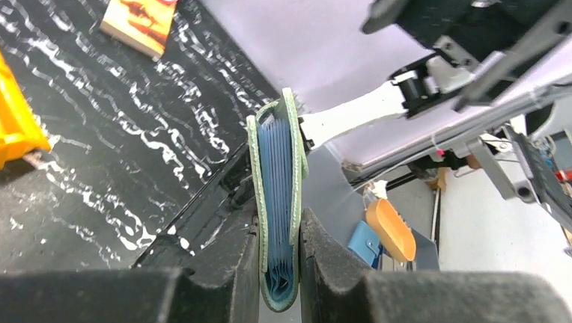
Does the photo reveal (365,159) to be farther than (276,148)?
Yes

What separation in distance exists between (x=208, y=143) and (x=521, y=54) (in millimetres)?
510

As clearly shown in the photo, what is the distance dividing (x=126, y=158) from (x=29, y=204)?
13.9 centimetres

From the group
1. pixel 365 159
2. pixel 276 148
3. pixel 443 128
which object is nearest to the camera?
pixel 276 148

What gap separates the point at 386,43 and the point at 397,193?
2403mm

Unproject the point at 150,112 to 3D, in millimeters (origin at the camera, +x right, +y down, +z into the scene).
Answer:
(-233, -84, 555)

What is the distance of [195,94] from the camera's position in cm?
64.2

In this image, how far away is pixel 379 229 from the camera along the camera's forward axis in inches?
33.71

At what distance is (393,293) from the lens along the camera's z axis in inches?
1.24

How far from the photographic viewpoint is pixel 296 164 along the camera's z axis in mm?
111

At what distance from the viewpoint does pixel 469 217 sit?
9.853 ft

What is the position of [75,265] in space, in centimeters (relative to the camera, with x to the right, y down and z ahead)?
(-26.0, 12.9, 39.3)

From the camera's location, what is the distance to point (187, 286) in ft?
0.125

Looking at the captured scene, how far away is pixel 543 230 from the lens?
246.7 centimetres

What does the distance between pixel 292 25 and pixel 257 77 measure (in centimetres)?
14.6

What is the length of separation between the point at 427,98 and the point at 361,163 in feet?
1.192

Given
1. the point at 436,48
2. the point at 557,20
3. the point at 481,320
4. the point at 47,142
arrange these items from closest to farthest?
the point at 481,320 → the point at 557,20 → the point at 436,48 → the point at 47,142

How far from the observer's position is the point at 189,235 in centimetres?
51.5

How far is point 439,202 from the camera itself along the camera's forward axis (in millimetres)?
3432

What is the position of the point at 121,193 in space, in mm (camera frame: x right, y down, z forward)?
(-239, 46, 468)

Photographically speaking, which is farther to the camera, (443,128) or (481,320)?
(443,128)

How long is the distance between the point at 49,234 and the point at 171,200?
0.167m

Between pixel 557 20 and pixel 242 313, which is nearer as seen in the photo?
pixel 242 313
